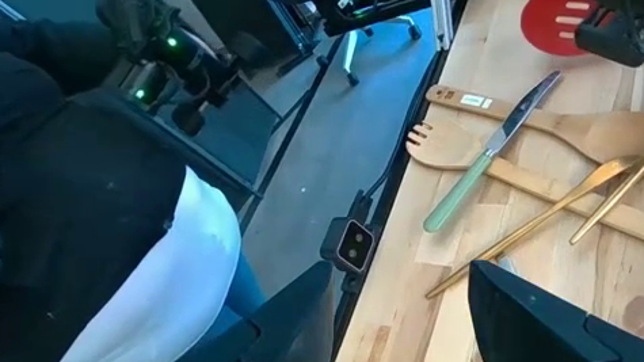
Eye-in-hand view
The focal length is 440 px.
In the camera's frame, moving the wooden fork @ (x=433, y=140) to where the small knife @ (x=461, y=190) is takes 16 mm to the right, 61 mm down and 78 mm back.
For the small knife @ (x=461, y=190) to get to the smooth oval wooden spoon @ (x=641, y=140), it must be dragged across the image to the right.
